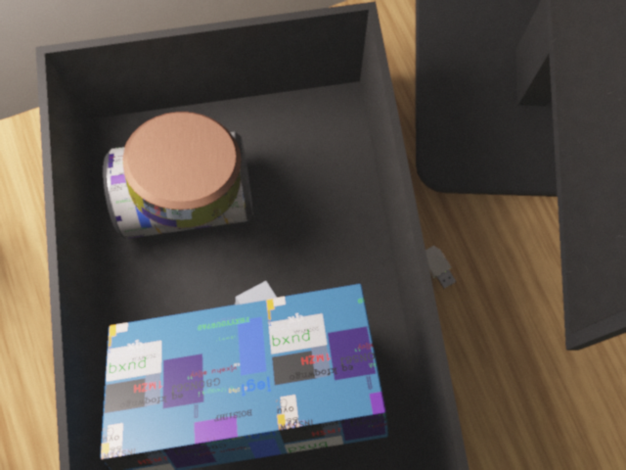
The plug at pixel 439,266 has a depth from the camera of 63 centimeters.
The depth of the can at pixel 182,169 is 54 centimeters.
The distance from the camera to the box at pixel 242,383 comes out to 48 centimeters.
